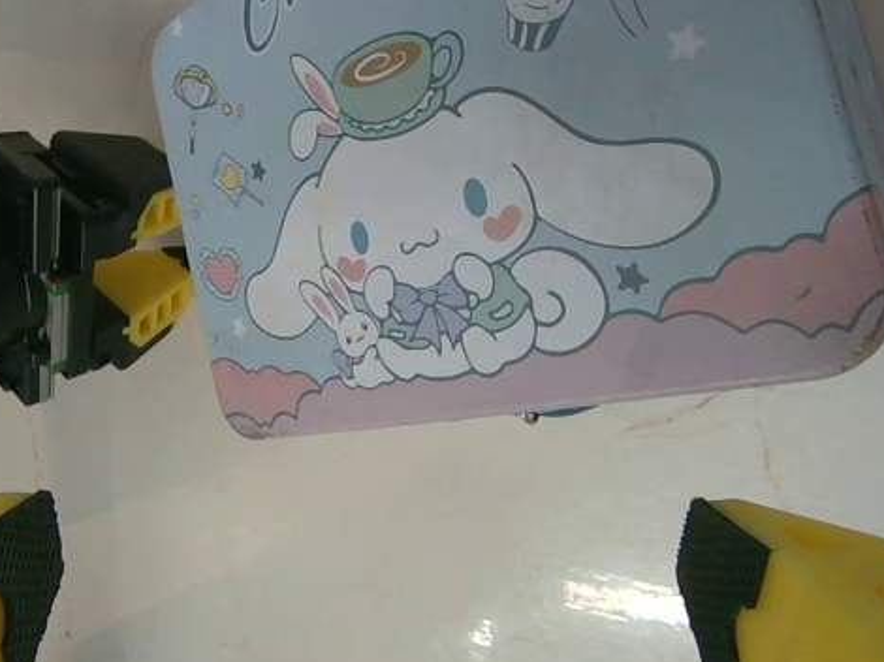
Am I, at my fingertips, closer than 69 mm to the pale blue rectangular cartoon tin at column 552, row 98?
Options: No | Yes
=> No
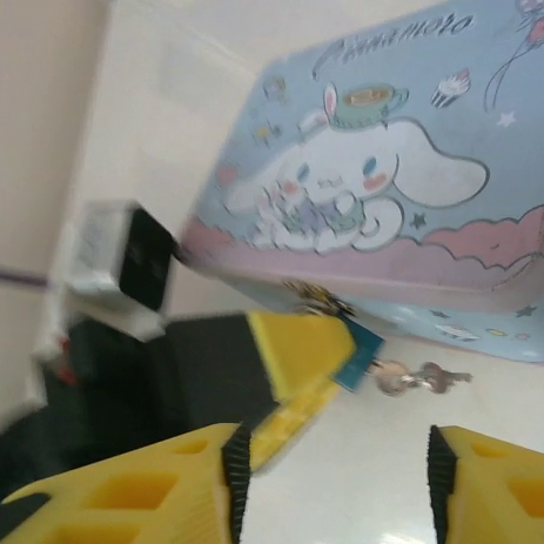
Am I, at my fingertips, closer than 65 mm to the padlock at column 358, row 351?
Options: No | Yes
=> No
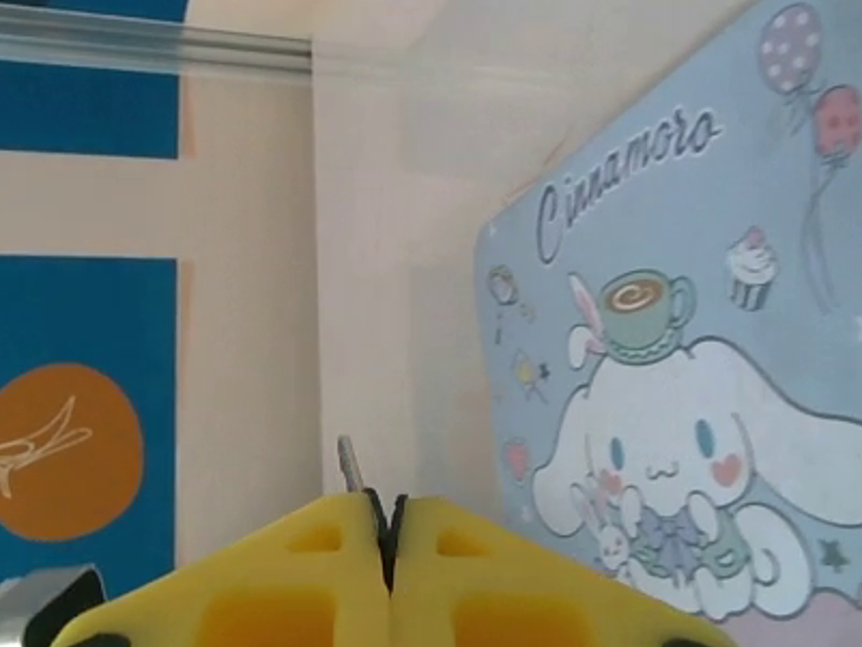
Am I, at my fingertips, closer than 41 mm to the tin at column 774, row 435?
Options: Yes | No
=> No
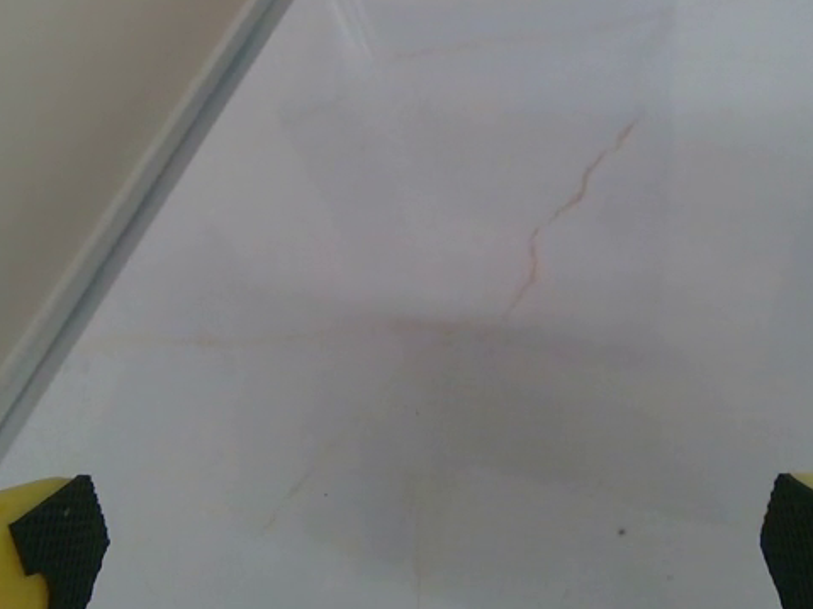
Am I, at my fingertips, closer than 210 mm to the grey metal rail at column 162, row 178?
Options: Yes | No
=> No
